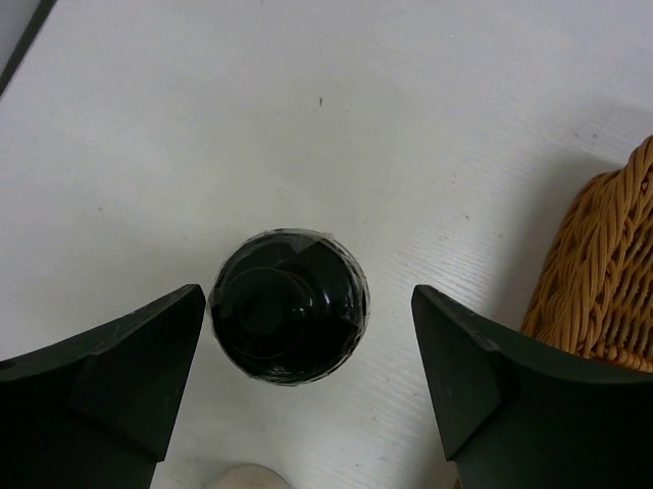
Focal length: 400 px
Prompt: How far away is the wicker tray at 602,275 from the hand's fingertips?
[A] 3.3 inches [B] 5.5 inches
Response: [B]

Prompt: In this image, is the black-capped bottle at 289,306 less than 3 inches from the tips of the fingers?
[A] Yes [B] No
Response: [A]

